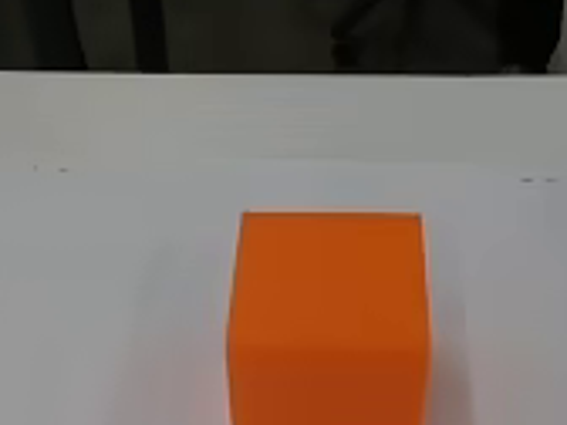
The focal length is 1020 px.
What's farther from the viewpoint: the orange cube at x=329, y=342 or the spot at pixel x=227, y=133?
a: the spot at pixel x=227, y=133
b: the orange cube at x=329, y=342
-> a
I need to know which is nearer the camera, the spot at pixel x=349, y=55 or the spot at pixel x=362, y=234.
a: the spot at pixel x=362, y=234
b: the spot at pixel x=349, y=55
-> a
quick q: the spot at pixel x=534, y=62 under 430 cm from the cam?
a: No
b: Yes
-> b
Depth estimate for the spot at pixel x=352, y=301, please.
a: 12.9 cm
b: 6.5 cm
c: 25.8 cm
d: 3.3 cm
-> c
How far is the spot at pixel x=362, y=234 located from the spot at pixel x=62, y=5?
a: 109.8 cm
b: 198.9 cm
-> a
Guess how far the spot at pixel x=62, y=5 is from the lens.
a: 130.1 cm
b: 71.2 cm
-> a
